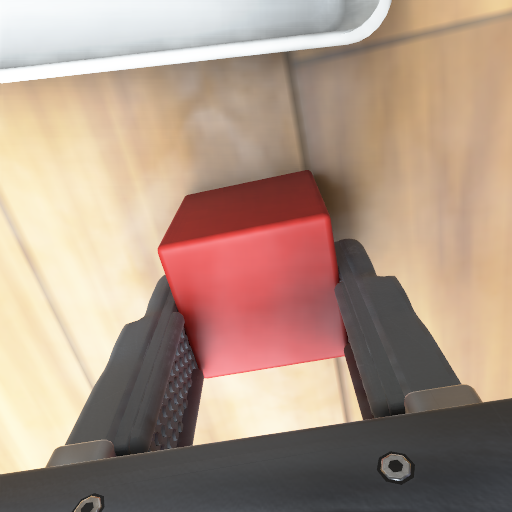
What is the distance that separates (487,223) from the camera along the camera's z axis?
16.8 centimetres

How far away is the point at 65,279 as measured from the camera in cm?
18.1

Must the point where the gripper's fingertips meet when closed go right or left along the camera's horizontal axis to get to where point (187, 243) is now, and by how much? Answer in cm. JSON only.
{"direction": "left", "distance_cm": 2.2}

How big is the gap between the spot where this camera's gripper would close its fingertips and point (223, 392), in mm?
80

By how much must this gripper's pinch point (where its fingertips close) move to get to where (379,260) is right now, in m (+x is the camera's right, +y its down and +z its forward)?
(0.048, -0.010, 0.022)

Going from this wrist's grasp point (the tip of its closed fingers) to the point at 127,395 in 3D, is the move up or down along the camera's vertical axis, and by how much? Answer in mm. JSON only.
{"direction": "down", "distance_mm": 19}

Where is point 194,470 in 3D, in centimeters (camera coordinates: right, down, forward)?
(-0.9, 3.1, 6.2)

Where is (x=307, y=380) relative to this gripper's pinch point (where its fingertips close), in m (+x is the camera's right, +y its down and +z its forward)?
(0.022, 0.048, 0.051)

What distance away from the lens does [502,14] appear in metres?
0.136

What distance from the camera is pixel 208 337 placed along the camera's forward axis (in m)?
0.132

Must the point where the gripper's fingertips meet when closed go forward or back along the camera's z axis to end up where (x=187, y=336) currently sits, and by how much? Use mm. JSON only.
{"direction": "back", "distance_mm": 20}

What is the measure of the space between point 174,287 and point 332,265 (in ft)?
0.153

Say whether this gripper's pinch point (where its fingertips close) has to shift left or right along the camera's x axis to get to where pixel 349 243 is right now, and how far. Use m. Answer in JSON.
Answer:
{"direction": "right", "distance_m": 0.028}

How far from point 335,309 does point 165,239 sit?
5.5 centimetres

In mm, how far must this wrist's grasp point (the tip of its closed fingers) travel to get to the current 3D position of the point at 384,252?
56

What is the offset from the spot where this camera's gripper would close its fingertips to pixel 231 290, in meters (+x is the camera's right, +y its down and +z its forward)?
(-0.010, -0.002, -0.029)

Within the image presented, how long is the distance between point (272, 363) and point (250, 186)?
63 millimetres

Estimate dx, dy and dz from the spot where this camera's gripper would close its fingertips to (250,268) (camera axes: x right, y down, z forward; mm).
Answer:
(-5, -9, -32)

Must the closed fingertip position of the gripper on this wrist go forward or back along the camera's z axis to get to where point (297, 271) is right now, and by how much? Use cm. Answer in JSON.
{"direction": "back", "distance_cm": 3.2}

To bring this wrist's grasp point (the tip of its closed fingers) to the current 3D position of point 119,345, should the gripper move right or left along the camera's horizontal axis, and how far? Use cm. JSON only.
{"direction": "left", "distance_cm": 4.0}
